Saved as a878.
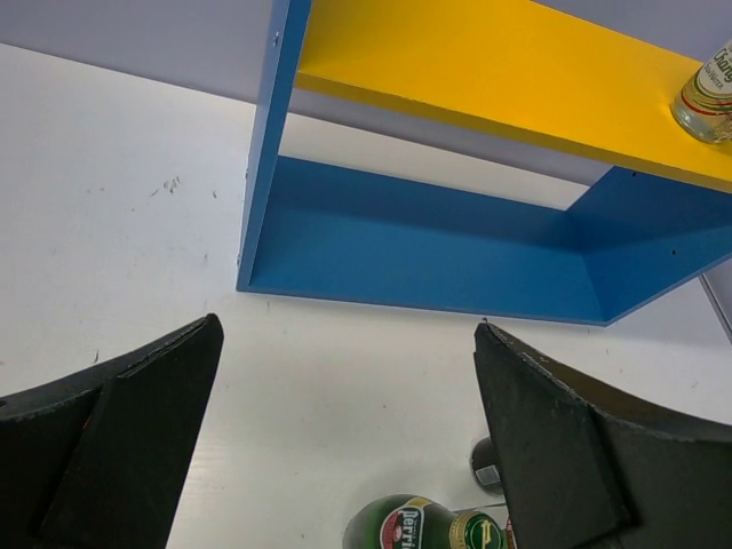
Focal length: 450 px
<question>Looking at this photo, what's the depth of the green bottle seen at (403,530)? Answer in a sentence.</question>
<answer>It's 298 mm away.</answer>
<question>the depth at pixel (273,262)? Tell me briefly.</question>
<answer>Looks like 497 mm.</answer>
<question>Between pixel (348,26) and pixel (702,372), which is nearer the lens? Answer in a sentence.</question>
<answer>Pixel (348,26) is closer.</answer>
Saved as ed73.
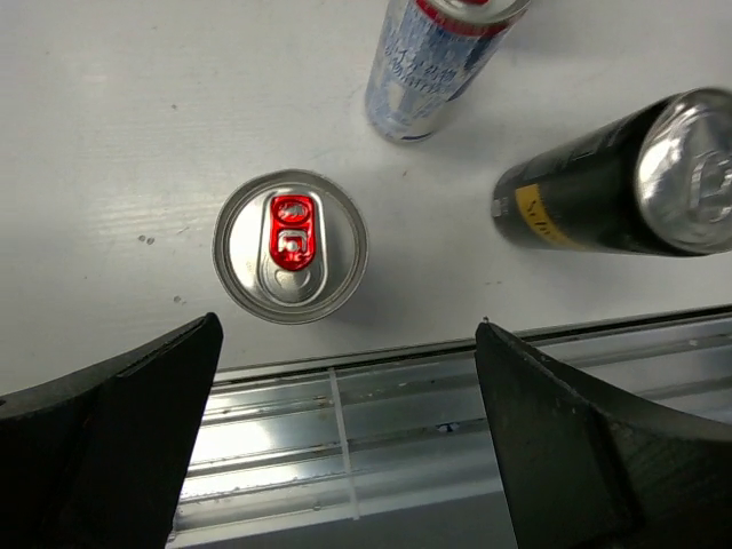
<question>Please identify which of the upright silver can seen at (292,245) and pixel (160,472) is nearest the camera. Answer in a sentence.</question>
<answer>Pixel (160,472) is in front.</answer>
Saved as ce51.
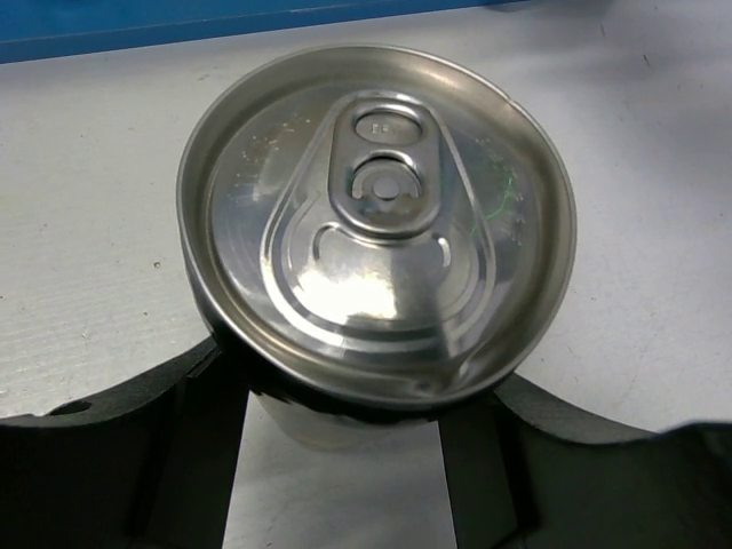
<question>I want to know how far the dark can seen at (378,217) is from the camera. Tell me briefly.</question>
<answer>80 mm from the camera.</answer>
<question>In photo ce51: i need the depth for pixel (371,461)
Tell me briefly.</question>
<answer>Somewhere near 185 mm.</answer>
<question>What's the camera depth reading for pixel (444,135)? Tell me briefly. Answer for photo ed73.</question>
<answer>291 mm or so.</answer>
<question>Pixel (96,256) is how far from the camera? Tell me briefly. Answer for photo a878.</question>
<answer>Somewhere near 446 mm.</answer>
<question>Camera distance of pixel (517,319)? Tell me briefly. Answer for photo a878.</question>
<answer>Around 583 mm.</answer>
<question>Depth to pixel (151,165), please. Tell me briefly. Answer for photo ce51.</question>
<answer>Around 216 mm.</answer>
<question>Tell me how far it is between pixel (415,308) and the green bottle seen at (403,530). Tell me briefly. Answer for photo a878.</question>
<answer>Best guess: 277 mm.</answer>
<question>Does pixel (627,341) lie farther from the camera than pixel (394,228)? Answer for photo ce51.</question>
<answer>yep</answer>
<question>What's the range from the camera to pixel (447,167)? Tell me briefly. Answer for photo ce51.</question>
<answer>Maybe 90 mm.</answer>
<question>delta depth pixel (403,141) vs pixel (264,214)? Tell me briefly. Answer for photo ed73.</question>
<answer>Looks like 130 mm.</answer>
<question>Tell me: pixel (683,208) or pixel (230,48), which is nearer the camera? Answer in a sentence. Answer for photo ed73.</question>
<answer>Pretty sure it's pixel (683,208).</answer>
